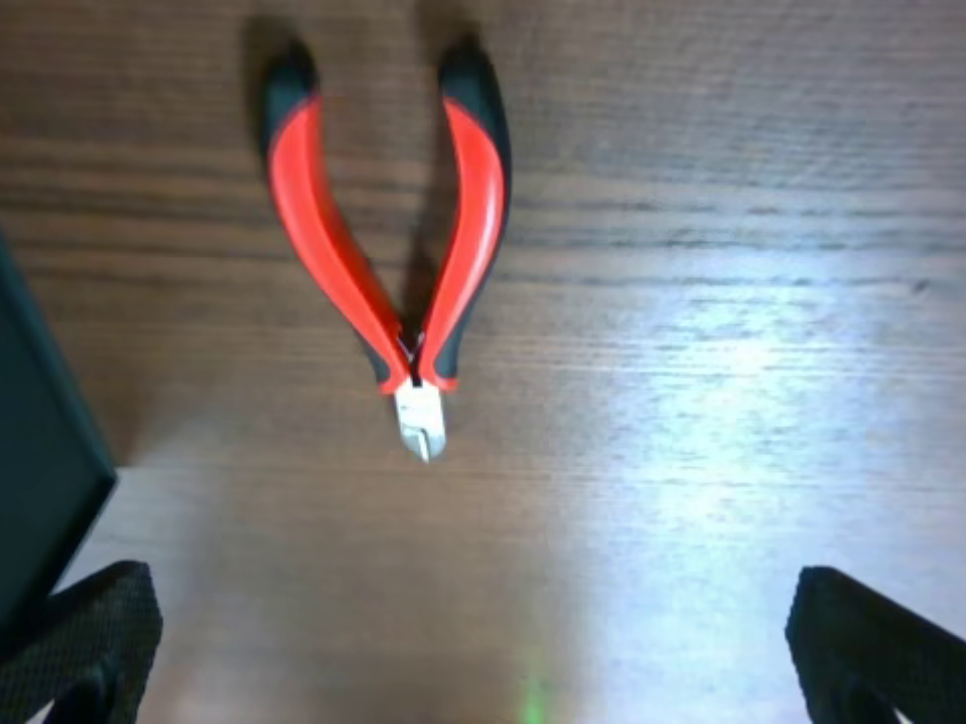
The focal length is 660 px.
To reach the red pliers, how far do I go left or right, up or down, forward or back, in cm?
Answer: 1.6 cm left, 0.0 cm up and 8.0 cm forward
